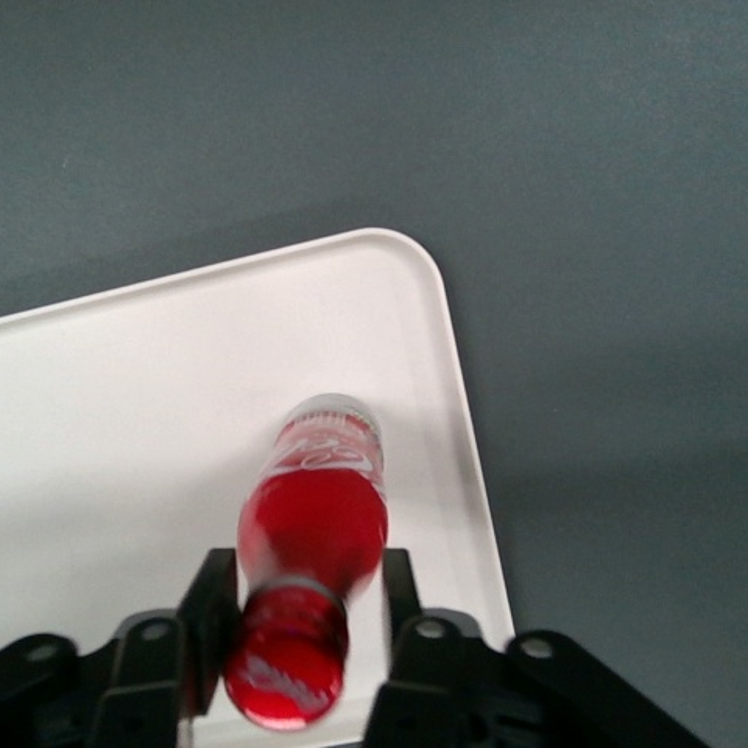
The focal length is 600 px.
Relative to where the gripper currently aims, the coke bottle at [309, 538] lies 2 mm right and 8 mm up.
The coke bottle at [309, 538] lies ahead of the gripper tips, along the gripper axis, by 9 mm.
